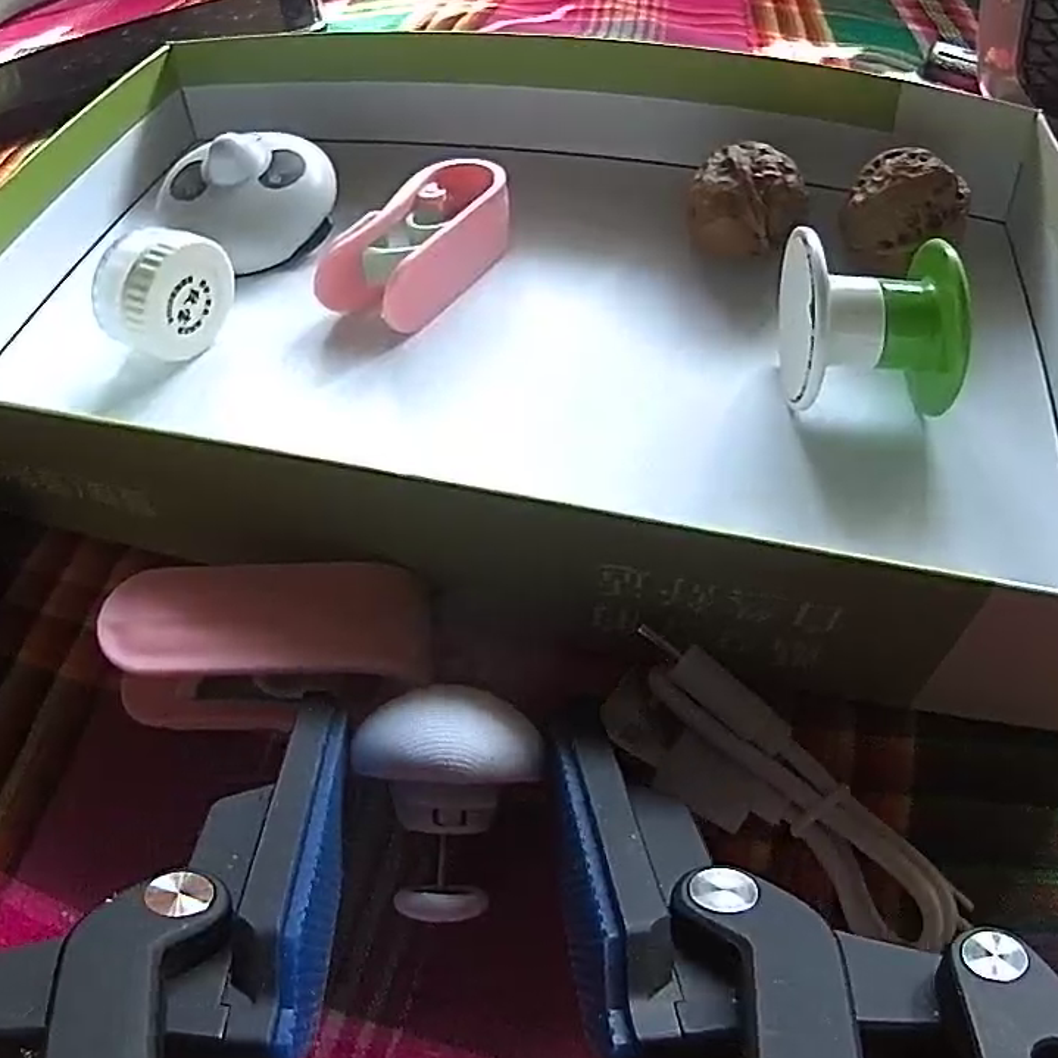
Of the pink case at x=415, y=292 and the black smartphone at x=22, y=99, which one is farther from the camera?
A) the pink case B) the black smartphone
B)
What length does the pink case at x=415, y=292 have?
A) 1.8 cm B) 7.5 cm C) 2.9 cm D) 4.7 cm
D)
